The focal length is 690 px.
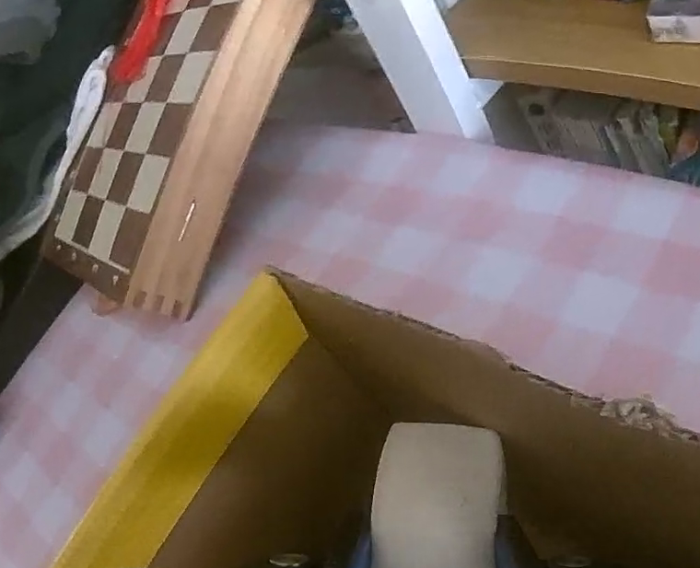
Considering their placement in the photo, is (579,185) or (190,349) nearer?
(579,185)

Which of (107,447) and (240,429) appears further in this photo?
(107,447)

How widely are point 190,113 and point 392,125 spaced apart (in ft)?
0.43

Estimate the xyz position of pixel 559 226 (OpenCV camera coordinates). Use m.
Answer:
(0.092, -0.027, 0.296)

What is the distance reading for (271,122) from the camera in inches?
18.80

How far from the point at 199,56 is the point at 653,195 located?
24.3 centimetres

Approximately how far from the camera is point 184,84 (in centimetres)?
35.8

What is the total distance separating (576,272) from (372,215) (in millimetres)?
121

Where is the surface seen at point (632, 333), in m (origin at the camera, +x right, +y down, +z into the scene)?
(0.107, 0.017, 0.245)

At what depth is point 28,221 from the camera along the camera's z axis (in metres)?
0.45

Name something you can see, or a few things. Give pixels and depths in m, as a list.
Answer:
- chessboard (174, 106): 0.358 m

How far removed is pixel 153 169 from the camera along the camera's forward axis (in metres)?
0.36

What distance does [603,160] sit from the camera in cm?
37.6

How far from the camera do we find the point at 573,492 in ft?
0.47

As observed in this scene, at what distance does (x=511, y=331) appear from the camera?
0.890 feet

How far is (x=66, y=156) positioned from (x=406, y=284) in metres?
0.27

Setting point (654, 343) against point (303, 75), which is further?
point (303, 75)

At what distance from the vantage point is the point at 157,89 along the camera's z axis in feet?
1.24
